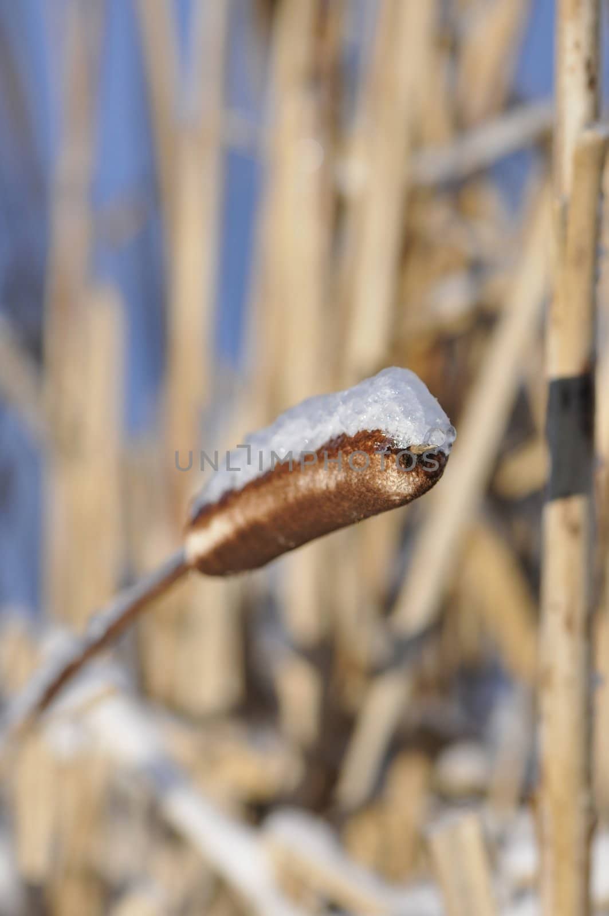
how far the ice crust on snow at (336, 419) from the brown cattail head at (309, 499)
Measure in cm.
3.2 cm.

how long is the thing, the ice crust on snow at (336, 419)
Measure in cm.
9.6 cm.

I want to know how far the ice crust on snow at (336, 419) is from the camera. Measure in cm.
38.1 cm.

